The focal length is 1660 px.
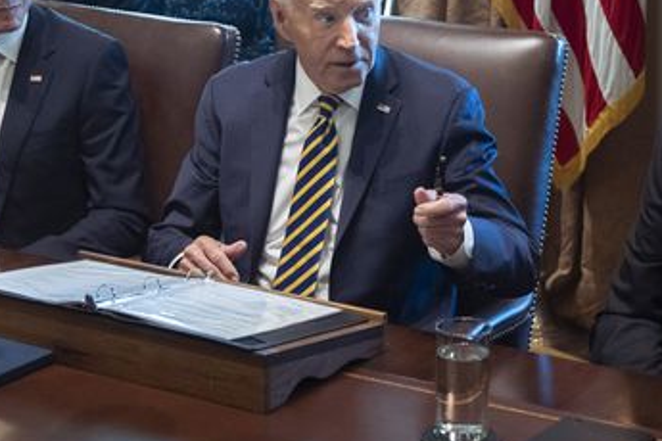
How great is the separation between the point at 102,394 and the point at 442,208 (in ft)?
2.09

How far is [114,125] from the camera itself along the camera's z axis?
3.15 meters

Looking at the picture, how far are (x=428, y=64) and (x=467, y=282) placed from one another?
422mm

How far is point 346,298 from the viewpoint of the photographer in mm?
2707

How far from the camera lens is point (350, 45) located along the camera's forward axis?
270 cm

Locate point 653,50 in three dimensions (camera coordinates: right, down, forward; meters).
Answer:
(0.87, -0.46, 4.45)

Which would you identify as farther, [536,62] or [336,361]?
[536,62]

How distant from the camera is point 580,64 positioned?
4345 mm

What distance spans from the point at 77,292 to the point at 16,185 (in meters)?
1.00

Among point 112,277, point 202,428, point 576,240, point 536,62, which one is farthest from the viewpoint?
point 576,240

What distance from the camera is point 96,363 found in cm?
212

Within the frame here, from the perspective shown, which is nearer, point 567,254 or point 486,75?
point 486,75

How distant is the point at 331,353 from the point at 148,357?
0.23m

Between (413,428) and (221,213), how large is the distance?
1004 mm

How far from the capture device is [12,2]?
3164 mm

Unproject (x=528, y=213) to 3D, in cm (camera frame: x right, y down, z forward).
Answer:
(34, -1, 287)

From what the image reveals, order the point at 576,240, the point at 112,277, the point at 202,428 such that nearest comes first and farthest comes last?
the point at 202,428 → the point at 112,277 → the point at 576,240

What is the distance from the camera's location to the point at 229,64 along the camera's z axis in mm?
3097

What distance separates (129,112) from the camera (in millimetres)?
3171

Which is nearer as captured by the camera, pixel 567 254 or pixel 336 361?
pixel 336 361

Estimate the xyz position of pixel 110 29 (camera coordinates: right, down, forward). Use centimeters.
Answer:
(-44, -38, 328)

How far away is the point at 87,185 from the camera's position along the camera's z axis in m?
3.20

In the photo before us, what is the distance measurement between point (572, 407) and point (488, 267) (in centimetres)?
66
